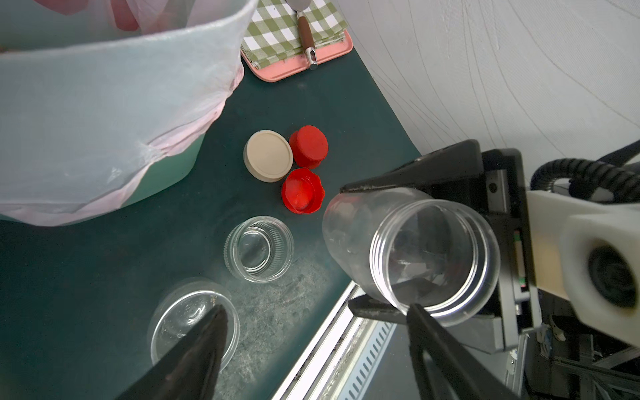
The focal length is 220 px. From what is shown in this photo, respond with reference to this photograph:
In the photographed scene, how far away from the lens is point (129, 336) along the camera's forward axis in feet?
0.799

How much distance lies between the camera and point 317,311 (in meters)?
0.361

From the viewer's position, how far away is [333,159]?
45.2 centimetres

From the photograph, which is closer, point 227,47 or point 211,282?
point 227,47

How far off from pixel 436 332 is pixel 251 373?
30.8 cm

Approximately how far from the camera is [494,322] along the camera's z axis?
0.428 ft

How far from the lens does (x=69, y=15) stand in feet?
0.546

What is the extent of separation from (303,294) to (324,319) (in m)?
0.054

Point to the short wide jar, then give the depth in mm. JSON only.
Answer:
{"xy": [259, 247], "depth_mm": 335}

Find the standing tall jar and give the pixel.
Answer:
(174, 322)

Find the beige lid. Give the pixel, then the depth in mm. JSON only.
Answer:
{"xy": [269, 155], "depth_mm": 360}

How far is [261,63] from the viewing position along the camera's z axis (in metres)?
0.404

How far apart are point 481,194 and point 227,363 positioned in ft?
1.041

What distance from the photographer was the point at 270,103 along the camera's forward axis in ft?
1.332

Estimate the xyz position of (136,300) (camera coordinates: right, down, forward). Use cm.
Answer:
(-20.3, 11.4, 25.3)

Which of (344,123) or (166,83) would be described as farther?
(344,123)

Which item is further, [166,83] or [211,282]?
[211,282]

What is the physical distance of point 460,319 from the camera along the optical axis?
11.5 centimetres

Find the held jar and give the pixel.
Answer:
[415, 255]

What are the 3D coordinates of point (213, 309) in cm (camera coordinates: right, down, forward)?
(-4.0, 4.3, 8.7)

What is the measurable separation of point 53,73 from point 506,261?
0.703 ft
